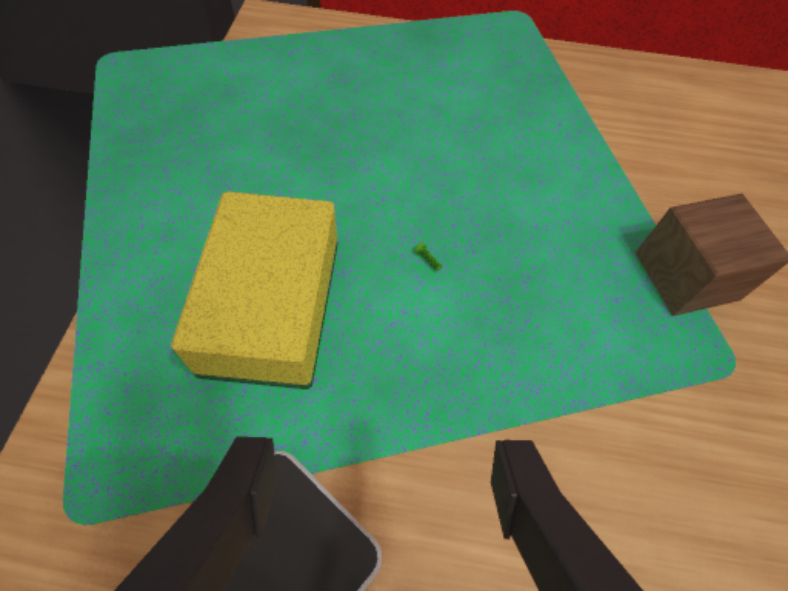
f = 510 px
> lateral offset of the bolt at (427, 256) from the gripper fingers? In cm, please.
right by 2.3 cm
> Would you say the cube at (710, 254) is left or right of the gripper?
right
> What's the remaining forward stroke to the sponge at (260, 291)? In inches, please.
5.2 in
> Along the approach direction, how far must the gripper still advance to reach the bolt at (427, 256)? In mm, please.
192 mm
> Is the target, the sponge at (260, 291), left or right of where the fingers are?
left
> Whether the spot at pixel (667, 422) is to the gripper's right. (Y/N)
Y
